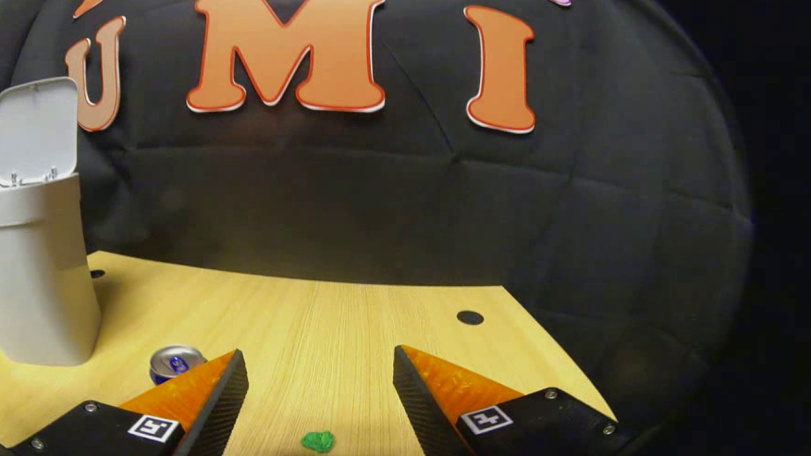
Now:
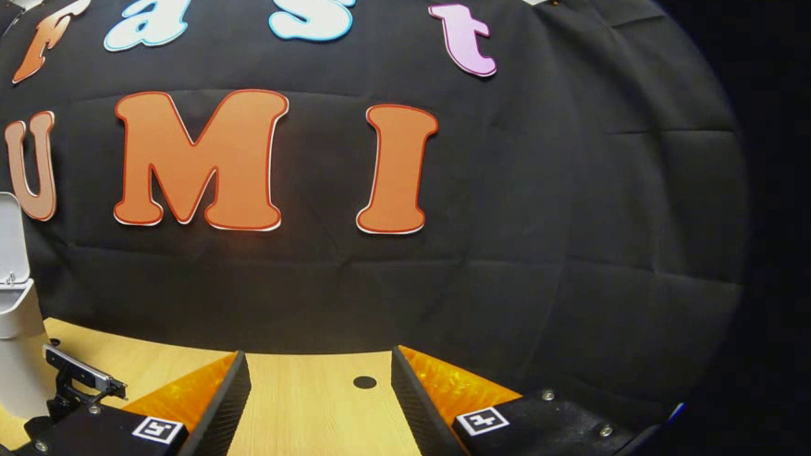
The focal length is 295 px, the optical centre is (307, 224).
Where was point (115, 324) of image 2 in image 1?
[172, 246]
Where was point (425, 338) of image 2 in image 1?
[530, 271]
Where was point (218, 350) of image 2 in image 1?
[291, 277]
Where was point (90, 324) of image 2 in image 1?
[142, 252]
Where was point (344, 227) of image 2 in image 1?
[454, 114]
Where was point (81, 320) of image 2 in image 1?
[132, 248]
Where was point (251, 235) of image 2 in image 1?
[348, 120]
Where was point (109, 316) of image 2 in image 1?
[166, 233]
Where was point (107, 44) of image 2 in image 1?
out of view
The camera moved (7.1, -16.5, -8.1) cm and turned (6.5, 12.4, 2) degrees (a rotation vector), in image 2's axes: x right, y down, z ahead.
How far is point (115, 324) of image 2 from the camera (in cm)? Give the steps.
Same point in image 1: (172, 246)
Lens distortion: too large to triangulate
Depth ≈ 59.9 cm
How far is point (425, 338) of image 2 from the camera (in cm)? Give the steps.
Same point in image 1: (530, 271)
Lens distortion: too large to triangulate
Depth ≈ 66.7 cm
